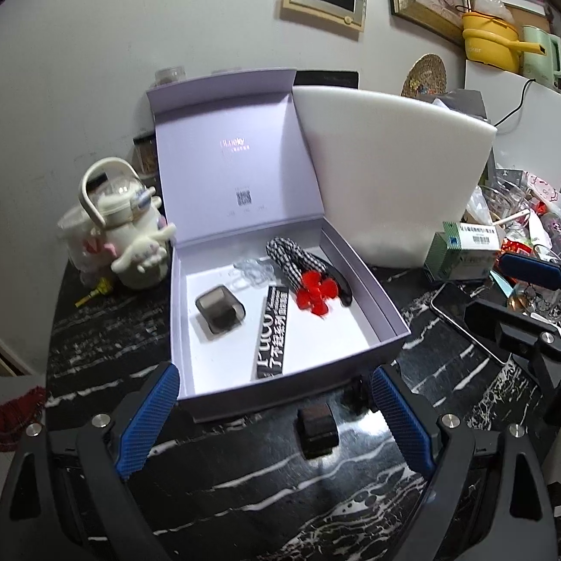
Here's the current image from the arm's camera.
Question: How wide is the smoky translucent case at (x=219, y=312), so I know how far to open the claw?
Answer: 4.3 cm

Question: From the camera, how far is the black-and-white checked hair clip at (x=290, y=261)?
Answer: 34.4 cm

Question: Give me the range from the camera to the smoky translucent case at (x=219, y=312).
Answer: 29.2 cm

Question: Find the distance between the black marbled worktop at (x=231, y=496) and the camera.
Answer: 18.3 cm

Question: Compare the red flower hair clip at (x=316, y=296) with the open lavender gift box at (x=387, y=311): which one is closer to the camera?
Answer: the open lavender gift box

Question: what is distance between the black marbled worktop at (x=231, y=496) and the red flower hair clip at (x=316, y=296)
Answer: 23.7 cm

